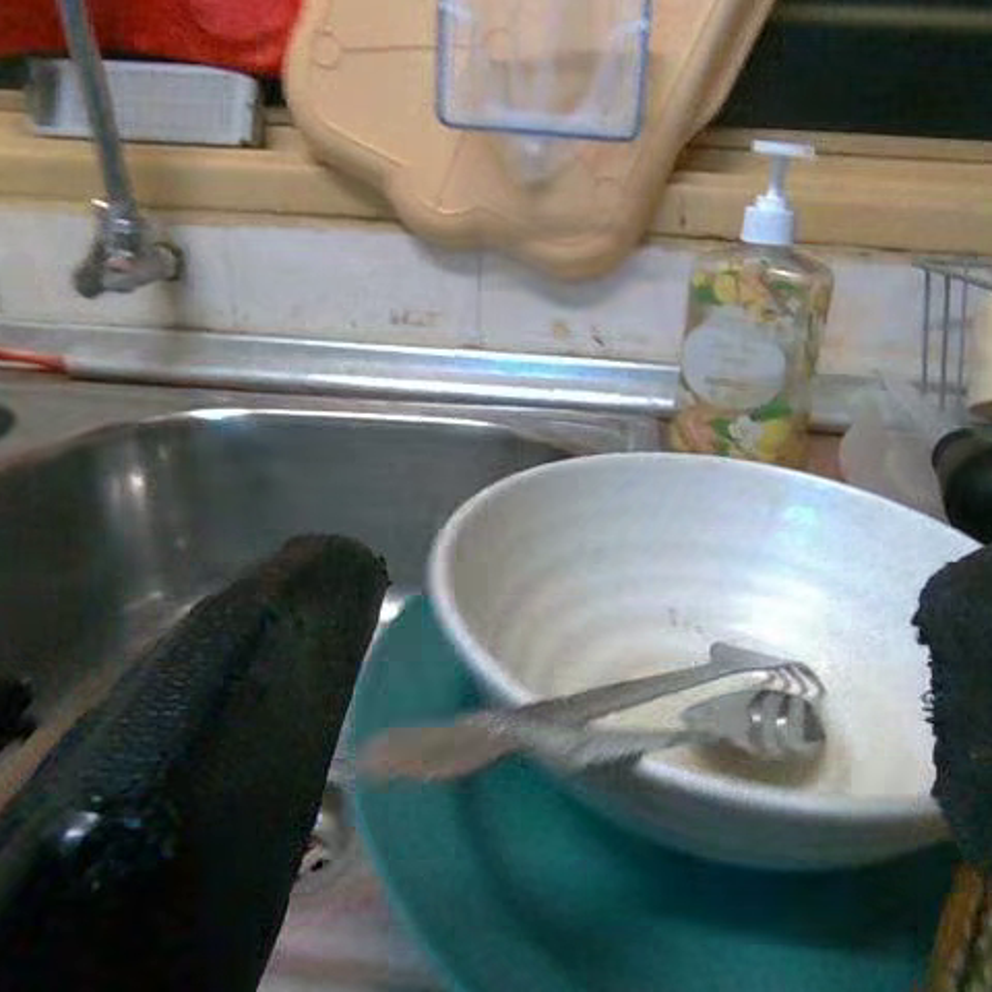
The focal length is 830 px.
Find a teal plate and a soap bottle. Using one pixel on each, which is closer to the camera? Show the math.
Teal plate: pixel (525, 889), depth ≈ 18.6 cm
Soap bottle: pixel (759, 298), depth ≈ 44.8 cm
Comparison: 18.6 < 44.8
Closer: teal plate
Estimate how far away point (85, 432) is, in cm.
50.8
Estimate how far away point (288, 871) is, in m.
0.076
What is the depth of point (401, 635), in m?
0.248
